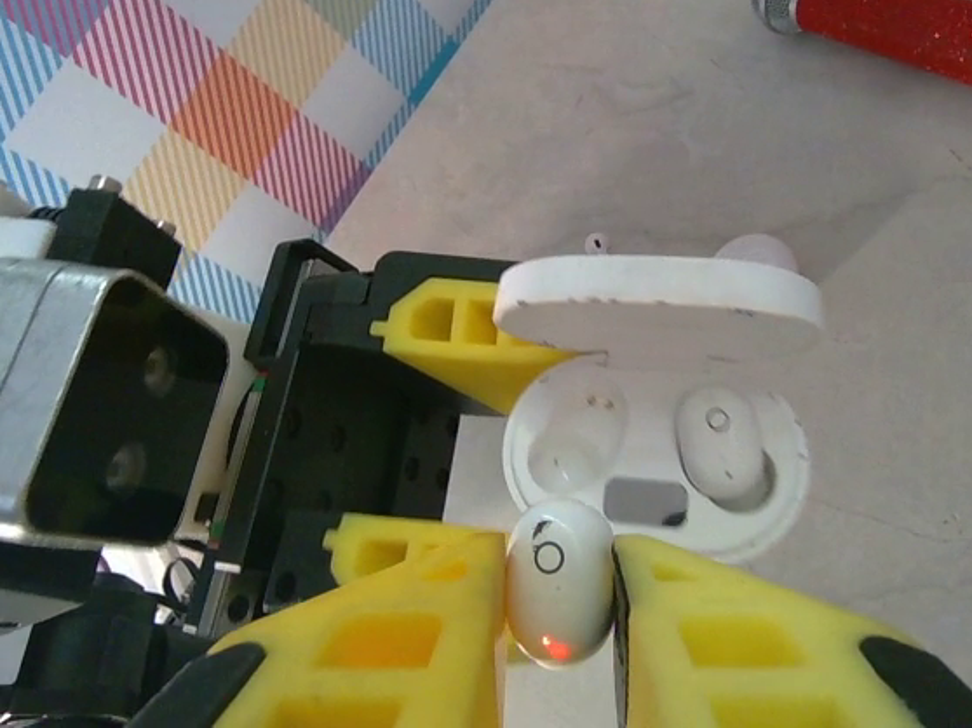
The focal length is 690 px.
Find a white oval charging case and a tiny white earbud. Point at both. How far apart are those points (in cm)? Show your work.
White oval charging case: at (664, 328), depth: about 11.7 cm
Tiny white earbud: at (560, 552), depth: about 8.8 cm
Difference in the image plane: about 3.4 cm
Depth difference = 11.7 - 8.8 = 2.9 cm
Straight-line distance = sqrt(difference in the image plane^2 + depth difference^2) = sqrt(3.4^2 + 2.9^2) = 4.5 cm
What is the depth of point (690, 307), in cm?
10.7
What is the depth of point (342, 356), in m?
0.164
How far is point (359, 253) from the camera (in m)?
0.641
